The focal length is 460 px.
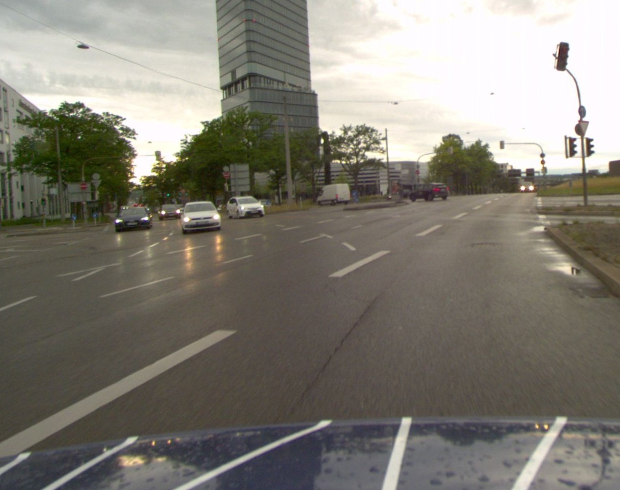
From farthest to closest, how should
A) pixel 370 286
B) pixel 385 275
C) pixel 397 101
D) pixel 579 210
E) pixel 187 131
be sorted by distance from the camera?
pixel 187 131, pixel 397 101, pixel 579 210, pixel 385 275, pixel 370 286

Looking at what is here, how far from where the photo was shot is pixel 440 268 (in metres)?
8.54

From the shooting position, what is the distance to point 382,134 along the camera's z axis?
234ft

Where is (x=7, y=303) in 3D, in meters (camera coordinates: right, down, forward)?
(-5.00, 0.91, 9.41)

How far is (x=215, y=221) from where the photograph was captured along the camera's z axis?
22.5 metres

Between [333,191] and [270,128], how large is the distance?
1237cm

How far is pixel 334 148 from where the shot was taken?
70.2 metres

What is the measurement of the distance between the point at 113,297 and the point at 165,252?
22.6 feet

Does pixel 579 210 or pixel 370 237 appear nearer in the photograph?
pixel 370 237

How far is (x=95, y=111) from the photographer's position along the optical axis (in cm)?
6347

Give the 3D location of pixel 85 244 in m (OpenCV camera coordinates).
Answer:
(-9.47, -0.20, 22.99)

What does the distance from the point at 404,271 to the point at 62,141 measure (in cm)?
6146

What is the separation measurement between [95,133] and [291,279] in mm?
60529

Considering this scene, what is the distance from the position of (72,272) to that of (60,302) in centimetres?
406

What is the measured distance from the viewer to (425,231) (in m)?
14.7

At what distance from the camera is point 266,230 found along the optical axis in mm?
20687

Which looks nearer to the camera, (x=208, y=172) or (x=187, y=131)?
(x=208, y=172)

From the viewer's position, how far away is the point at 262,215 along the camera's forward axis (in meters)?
34.7

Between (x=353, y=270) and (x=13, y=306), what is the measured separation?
18.4ft

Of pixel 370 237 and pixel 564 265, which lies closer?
pixel 564 265

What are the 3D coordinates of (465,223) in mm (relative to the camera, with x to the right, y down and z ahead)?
(5739, -730, 15954)

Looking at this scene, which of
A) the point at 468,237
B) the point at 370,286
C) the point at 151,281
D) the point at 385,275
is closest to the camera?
the point at 370,286

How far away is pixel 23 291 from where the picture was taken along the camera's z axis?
10565 mm
